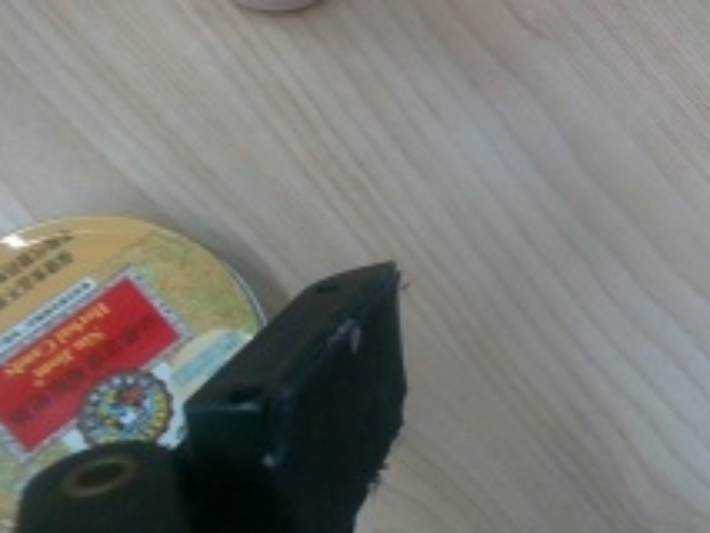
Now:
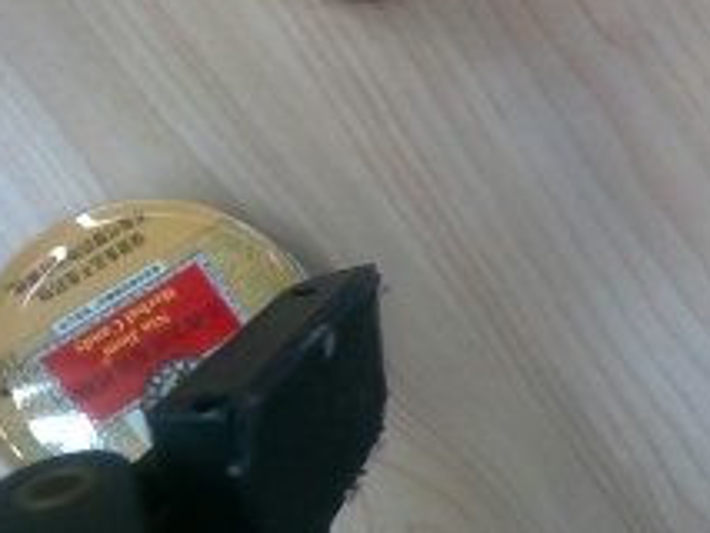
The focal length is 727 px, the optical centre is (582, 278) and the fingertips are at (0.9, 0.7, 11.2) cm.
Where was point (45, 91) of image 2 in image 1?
out of view
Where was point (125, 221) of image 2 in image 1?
[50, 241]
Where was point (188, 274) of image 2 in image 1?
[120, 289]
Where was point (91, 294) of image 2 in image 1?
[19, 317]
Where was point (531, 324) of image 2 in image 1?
[484, 318]
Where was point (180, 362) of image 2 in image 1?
[117, 378]
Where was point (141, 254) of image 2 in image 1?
[70, 272]
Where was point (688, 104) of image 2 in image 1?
[622, 90]
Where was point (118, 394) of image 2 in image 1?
[53, 416]
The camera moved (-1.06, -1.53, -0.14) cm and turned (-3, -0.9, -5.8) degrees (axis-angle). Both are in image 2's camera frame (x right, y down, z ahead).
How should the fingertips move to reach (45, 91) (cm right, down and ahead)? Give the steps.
Match in image 1: out of view, so can't triangulate
Estimated depth: about 17.9 cm
Right of the camera: about -13.4 cm
Down from the camera: about -4.7 cm
Offset = (right, down, depth) - fingertips = (-13.4, -4.7, 17.9) - (0.9, 0.7, 11.2) = (-14.3, -5.4, 6.7) cm
Is that point where the fingertips would close? no
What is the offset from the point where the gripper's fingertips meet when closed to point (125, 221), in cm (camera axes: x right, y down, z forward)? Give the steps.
Match in image 1: (50, 241)
Lens distortion: small
With the camera's turn undone = (50, 241) rotated by (3, 0.9, 5.8) degrees = (73, 151)
Shift in y = 151 - 221 = -70 px
Pixels from centre = 151 - 278 = -127 px
Depth = (focal length * move down - pixels from centre * move ahead) / shift = (727 * (-1.53) - (-127) * (-0.14)) / (-70) = (-1112.31 - 17.78) / (-70) = -1130.09 / (-70) = 16.1 cm
Right of the camera = (x - centre x) * depth / focal length = (125 - 582) * 16.1 / 727 = -10.1 cm
Down from the camera = (y - centre y) * depth / focal length = (221 - 278) * 16.1 / 727 = -1.3 cm
Offset = (right, down, depth) - fingertips = (-10.1, -1.3, 16.1) - (0.9, 0.7, 11.2) = (-11.0, -2.0, 4.9) cm
Is that point where the fingertips would close? no
